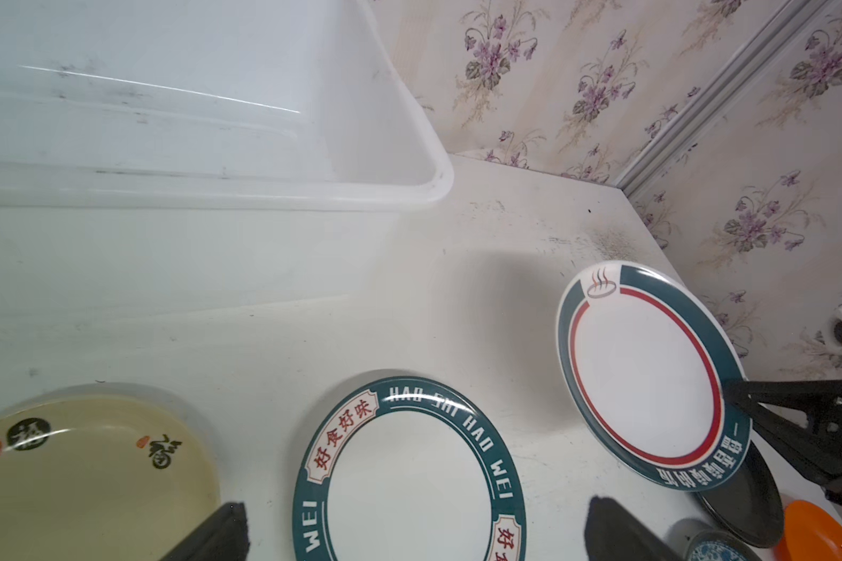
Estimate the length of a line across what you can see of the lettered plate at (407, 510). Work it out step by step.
Real size ~ 17.8 cm
Opposite edges: (293, 508), (524, 508)
Size in the image = 524 - 293 = 231 px
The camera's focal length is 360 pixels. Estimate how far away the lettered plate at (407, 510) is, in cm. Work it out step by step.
Depth = focal length * real size / size in the image = 360 * 17.8 / 231 = 27.7 cm
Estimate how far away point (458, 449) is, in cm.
30.8
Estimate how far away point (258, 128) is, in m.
0.411
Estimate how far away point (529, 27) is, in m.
0.490
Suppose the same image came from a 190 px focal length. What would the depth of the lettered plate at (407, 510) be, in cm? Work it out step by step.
Depth = focal length * real size / size in the image = 190 * 17.8 / 231 = 14.6 cm
